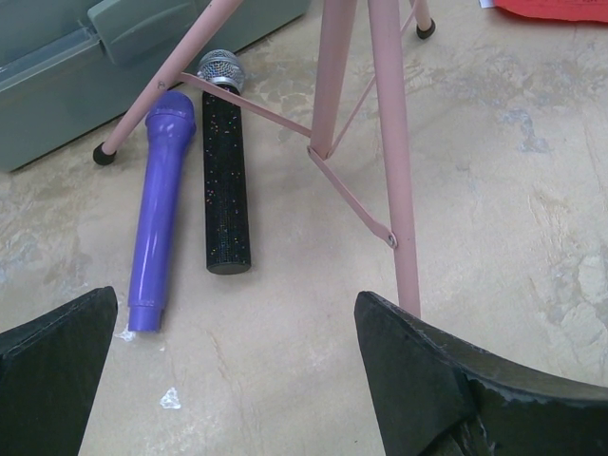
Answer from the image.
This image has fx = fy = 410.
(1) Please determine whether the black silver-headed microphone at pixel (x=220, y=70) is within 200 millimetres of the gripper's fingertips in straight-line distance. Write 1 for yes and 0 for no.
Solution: 0
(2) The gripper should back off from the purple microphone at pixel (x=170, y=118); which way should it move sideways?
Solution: Right
